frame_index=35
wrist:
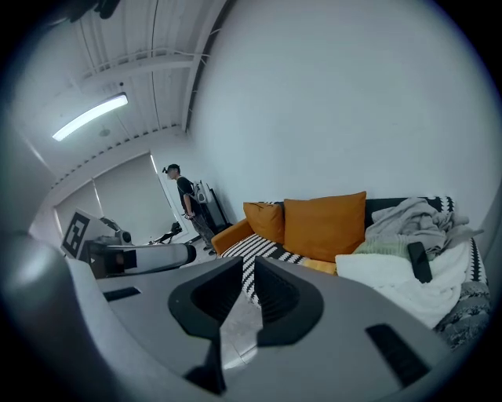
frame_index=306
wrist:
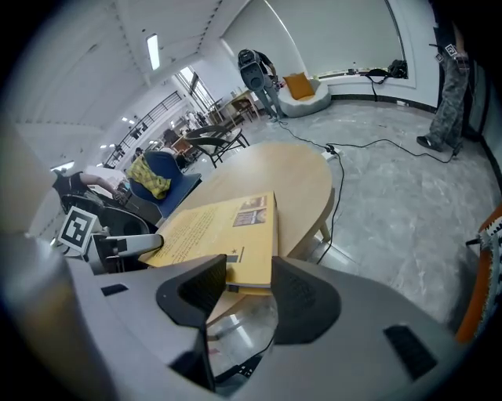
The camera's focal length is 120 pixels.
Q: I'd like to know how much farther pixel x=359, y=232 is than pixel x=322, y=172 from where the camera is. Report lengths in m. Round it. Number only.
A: 0.2
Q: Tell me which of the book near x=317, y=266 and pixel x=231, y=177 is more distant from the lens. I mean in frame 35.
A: pixel x=231, y=177
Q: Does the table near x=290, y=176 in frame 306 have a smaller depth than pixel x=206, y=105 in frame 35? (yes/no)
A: Yes
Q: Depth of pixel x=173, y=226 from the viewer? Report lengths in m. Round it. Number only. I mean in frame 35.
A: 2.4
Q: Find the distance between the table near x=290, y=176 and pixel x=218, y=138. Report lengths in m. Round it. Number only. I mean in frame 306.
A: 0.8
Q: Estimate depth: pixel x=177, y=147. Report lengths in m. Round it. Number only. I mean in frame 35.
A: 2.3
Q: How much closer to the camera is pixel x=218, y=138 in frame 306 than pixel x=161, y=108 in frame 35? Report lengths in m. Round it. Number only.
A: 0.7
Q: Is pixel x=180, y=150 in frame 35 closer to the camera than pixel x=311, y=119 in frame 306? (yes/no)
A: No
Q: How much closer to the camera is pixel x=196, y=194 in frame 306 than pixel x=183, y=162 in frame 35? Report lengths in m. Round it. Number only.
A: 1.9
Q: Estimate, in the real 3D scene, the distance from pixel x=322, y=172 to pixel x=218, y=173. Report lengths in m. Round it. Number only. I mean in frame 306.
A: 0.4
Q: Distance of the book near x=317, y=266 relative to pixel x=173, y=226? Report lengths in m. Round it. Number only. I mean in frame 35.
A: 2.8
